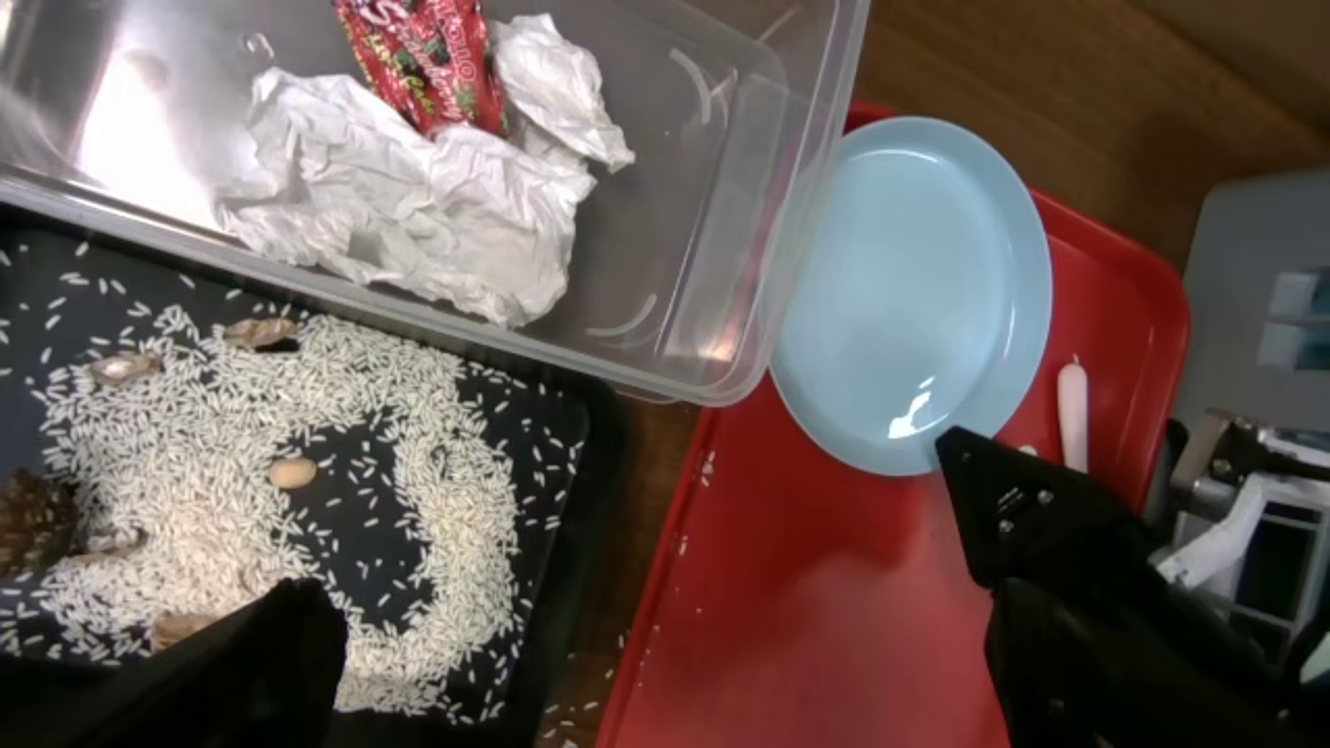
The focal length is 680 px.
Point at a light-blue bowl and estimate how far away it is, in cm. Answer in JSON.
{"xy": [921, 308], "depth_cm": 37.7}
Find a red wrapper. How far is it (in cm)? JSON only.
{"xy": [418, 38], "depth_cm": 26.9}
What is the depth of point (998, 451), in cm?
31.4
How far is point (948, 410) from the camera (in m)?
0.38
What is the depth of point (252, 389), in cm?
28.3
